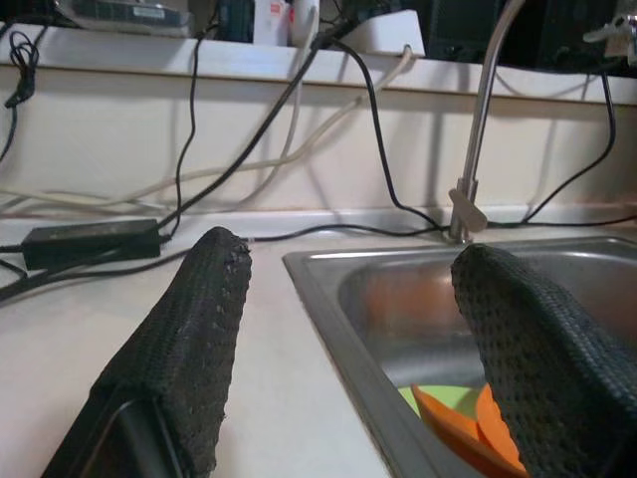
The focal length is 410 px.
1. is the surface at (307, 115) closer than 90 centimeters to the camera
yes
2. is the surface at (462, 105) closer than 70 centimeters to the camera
yes
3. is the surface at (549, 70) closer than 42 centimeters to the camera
no
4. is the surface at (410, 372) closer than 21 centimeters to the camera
no
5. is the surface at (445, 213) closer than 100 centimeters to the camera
yes
